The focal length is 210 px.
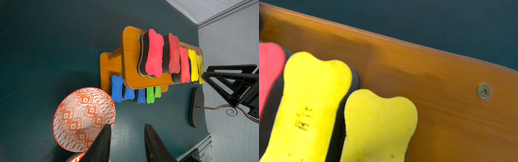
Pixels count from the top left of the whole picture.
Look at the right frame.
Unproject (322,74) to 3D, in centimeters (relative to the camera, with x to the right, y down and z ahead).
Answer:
(-3.5, -0.3, 10.8)

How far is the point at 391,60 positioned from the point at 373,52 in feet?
0.041

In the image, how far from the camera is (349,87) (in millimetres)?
109

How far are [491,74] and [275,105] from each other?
4.93 inches

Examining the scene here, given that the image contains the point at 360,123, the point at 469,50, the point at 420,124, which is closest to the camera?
the point at 360,123

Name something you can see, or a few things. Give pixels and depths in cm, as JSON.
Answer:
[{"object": "end yellow eraser", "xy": [374, 150], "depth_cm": 10.2}]

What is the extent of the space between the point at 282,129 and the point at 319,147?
0.86 inches

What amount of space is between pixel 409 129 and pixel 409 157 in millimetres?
28

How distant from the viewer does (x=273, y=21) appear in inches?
5.37

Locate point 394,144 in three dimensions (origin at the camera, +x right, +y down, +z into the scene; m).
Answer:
(0.003, 0.029, 0.102)

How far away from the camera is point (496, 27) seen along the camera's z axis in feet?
0.914

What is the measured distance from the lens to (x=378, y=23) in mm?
286

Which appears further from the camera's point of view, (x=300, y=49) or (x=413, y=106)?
(x=300, y=49)

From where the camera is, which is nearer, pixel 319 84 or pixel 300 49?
pixel 319 84

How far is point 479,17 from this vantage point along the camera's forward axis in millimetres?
281

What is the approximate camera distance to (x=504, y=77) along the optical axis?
0.126 metres

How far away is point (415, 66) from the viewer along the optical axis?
130 mm

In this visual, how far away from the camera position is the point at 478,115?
0.124 metres
